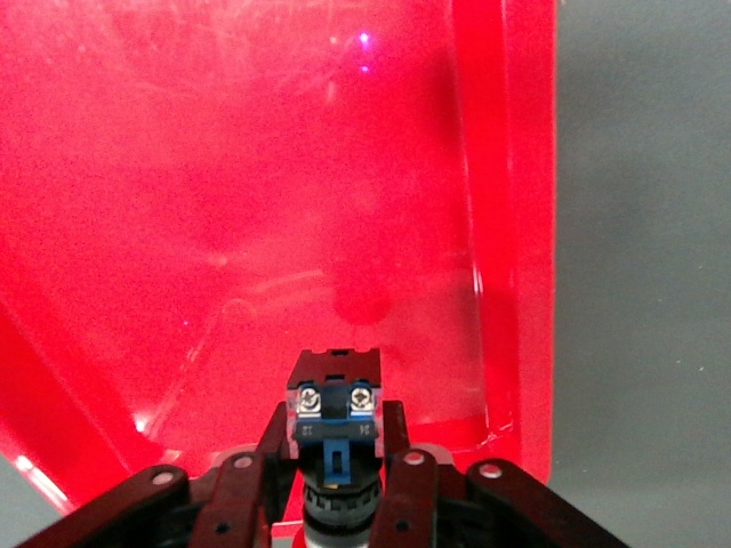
### Looking at this photo, what's the depth of the tray floor @ x=230, y=171?
~170 millimeters.

### Looking at this photo, what's the depth of the point at x=218, y=380?
~225 millimeters.

### Looking at this photo, what's the depth of the point at x=91, y=156?
~169 millimeters.

### Looking at this photo, what's the depth of the point at x=470, y=243?
~183 millimeters.

### Looking at this photo, what's the depth of the point at x=304, y=239?
~184 millimeters.

### Looking at this photo, what's the depth of the point at x=104, y=41?
~149 millimeters.

### The point at x=291, y=57 and the point at x=94, y=190: which one is nearer to the camera?
The point at x=291, y=57.

